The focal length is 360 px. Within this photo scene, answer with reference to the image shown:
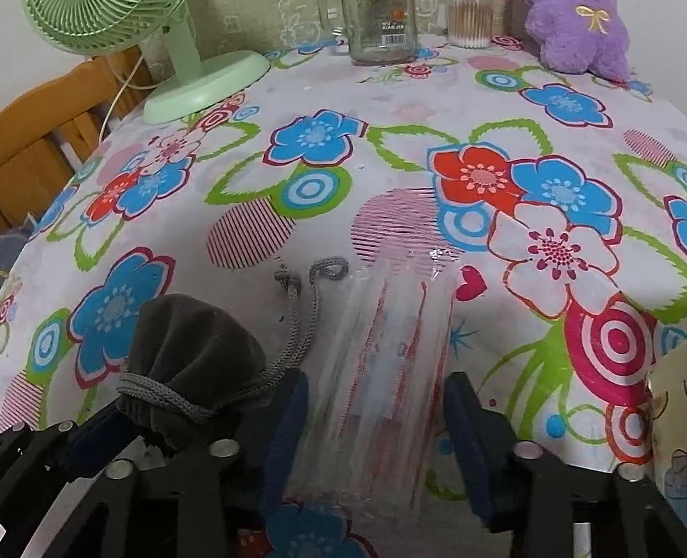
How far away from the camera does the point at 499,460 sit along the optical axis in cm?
6.9

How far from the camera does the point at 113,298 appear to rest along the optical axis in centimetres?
18.7

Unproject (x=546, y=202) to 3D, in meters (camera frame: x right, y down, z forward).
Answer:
(0.110, -0.043, 0.173)

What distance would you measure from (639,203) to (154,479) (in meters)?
0.260

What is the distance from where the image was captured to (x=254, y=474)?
0.231 ft

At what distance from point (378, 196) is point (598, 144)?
17.4cm

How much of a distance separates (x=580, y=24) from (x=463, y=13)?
13.6 cm

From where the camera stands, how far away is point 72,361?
165 mm

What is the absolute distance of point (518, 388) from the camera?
118 millimetres

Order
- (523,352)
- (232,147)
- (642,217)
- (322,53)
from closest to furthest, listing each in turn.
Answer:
(523,352) < (642,217) < (232,147) < (322,53)

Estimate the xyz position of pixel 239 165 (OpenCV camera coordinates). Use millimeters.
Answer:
(-76, -82, 244)

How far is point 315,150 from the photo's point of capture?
0.236m

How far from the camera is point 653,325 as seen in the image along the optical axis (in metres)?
0.117

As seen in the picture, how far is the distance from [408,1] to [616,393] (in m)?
0.368

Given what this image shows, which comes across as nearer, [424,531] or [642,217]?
[424,531]

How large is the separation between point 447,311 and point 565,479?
8.9 centimetres

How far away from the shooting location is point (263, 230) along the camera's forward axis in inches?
7.63

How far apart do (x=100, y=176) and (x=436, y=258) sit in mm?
346

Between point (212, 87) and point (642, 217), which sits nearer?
point (642, 217)

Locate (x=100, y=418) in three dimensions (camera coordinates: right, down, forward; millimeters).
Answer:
(-90, 49, 102)

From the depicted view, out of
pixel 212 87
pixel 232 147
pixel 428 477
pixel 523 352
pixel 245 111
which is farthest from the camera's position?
pixel 212 87

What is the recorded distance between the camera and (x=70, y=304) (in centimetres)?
19.4

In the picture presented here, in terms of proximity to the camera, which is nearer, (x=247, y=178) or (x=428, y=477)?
(x=428, y=477)
